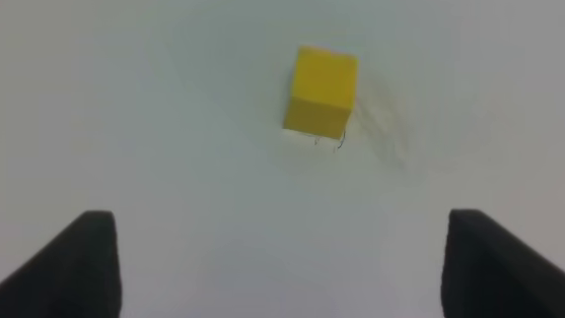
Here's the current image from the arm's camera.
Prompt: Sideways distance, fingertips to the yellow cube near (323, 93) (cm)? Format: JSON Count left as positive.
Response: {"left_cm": -2.9}

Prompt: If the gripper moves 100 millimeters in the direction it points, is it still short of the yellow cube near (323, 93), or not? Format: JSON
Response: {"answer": true}

